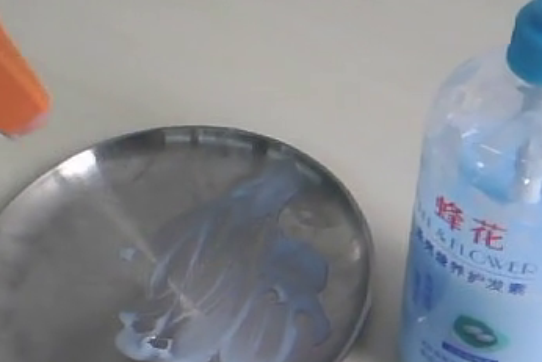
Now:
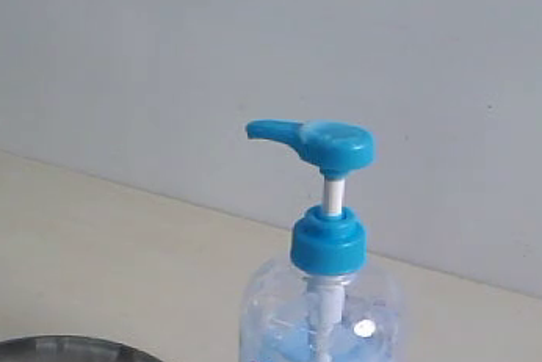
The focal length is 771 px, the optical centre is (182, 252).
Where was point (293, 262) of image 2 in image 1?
[510, 66]
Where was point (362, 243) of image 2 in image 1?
out of view
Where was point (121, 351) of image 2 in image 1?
[259, 143]
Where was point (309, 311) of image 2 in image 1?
[528, 137]
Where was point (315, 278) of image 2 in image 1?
[539, 90]
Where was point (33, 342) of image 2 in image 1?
[162, 134]
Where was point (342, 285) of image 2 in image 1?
out of view
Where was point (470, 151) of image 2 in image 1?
out of view
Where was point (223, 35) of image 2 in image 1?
out of view
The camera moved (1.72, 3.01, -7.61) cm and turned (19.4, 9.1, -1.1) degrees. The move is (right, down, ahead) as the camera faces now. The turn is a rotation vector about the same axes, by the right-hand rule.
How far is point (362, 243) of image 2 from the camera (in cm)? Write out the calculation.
In image 1: out of view, so can't triangulate
Depth: about 36.6 cm
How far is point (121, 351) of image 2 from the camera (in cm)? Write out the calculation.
In image 1: (259, 143)
Lens distortion: small
With the camera's turn undone = (259, 143) rotated by (-19.4, -9.1, 1.1) degrees = (135, 408)
Parallax in y = 408 - 351 = 57 px
Pixels from centre = 408 - 252 = 156 px
Depth = (focal length * move down - pixels from centre * move ahead) / parallax = (771 * 3.01 - 156 * (-7.61)) / 57 = (2320.71 - (-1187.16)) / 57 = 3507.87 / 57 = 61.5 cm
